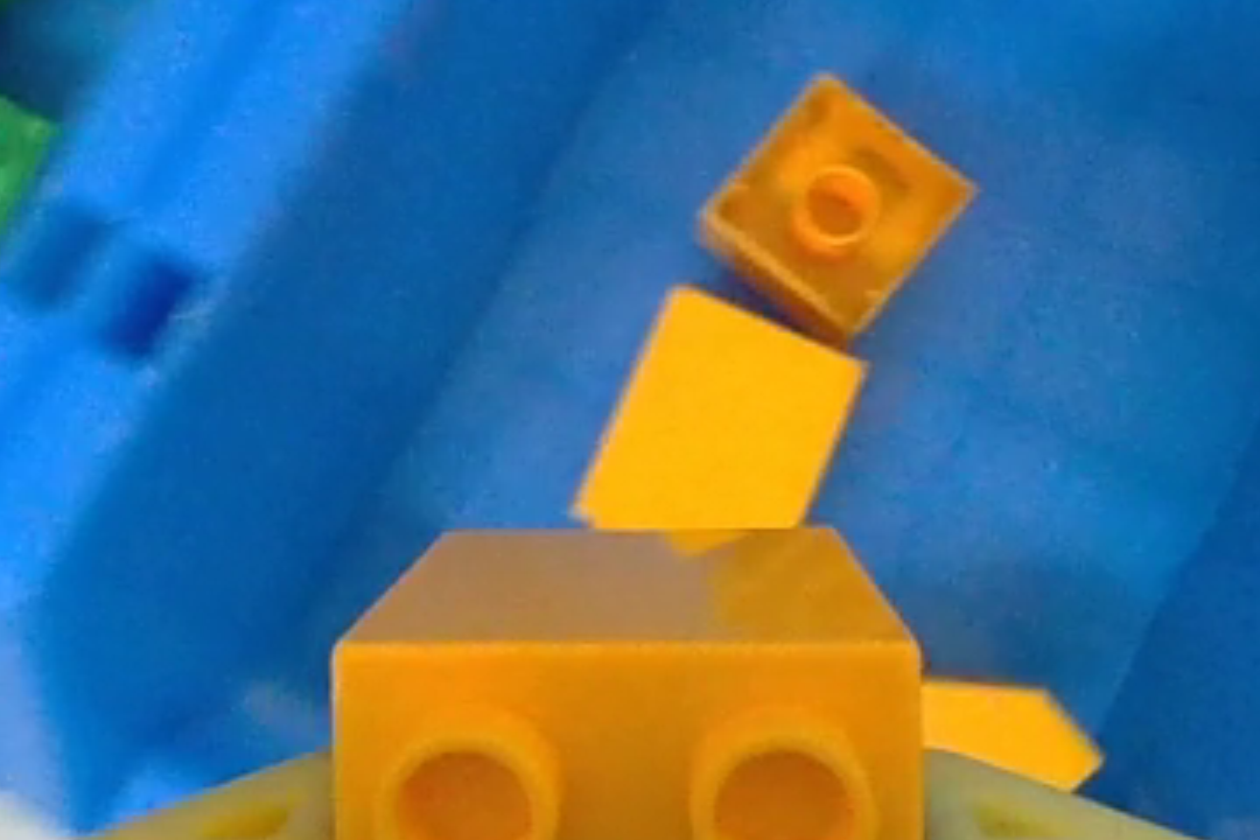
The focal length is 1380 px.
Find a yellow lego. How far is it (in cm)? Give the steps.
Location: (838, 208)
Edges: (763, 293), (901, 130)
Size in the image = sqrt((901 - 763)^2 + (293 - 130)^2) = 214 px
Physical size: about 3.4 cm
Distance = focal length * physical size / size in the image = 1380 * 3.4 / 214 = 21.9 cm
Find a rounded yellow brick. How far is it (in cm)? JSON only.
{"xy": [470, 796], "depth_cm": 7.2}
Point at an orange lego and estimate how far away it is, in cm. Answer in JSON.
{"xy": [635, 796], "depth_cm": 7.1}
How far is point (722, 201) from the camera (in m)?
0.224
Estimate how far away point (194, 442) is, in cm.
14.6
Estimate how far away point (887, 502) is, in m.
0.234
